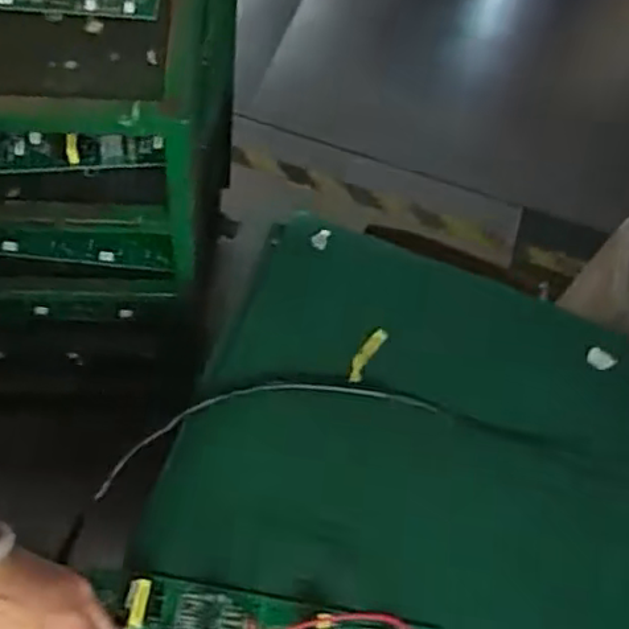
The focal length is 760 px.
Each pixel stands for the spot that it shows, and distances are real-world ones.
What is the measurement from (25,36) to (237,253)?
0.94 meters

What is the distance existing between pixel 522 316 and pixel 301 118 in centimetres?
164.1

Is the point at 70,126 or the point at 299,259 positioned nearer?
the point at 70,126

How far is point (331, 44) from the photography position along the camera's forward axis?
7.162 feet

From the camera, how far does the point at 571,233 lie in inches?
67.66

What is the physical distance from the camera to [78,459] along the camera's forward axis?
41.29 inches

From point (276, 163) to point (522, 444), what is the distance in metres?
1.16

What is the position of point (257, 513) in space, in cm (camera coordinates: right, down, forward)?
(-4.6, 15.4, 60.5)

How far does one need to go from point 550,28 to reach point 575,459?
1731 millimetres

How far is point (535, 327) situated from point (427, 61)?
5.333ft

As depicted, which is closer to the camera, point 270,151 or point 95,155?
point 95,155

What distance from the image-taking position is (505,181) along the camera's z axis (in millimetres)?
2321

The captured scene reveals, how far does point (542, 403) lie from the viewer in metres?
0.67

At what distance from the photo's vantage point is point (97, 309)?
0.89 m

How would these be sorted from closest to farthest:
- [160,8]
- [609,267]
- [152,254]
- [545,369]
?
[160,8]
[545,369]
[152,254]
[609,267]

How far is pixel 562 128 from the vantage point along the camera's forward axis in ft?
7.15

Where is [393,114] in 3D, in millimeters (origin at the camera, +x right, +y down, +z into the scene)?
(231, -596, 2246)

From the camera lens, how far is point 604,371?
69.4 centimetres

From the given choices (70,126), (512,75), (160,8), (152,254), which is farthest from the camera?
(512,75)

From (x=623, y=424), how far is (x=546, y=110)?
1673 mm

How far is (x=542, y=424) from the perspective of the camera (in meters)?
0.66

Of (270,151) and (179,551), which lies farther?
(270,151)

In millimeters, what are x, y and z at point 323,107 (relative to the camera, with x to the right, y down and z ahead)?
(24, -616, 2233)
